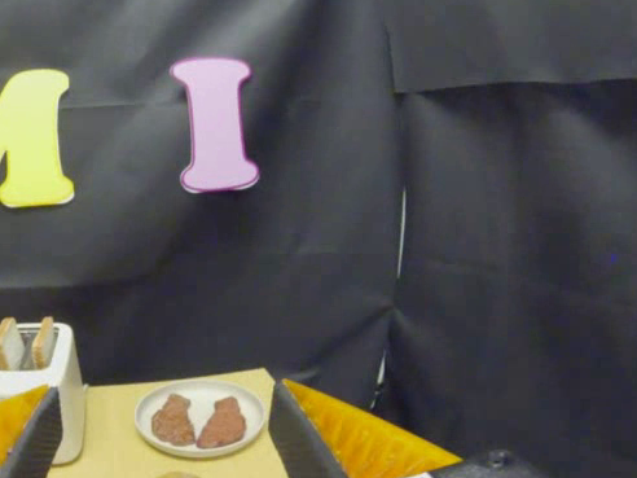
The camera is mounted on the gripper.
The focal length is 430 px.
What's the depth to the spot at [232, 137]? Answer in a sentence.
Seen from the camera, the spot at [232, 137] lies at a depth of 857 millimeters.

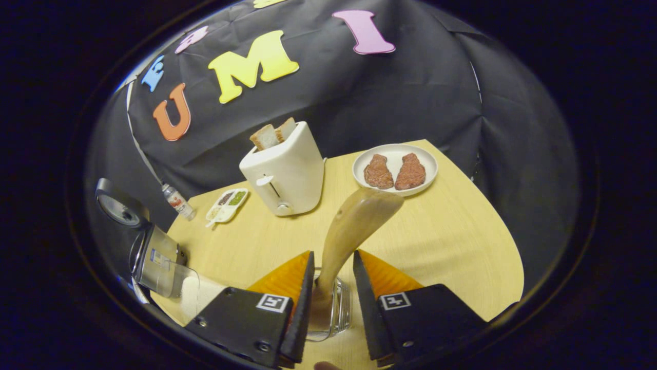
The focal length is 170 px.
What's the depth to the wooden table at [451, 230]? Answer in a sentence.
Seen from the camera, the wooden table at [451, 230] lies at a depth of 216 millimeters.

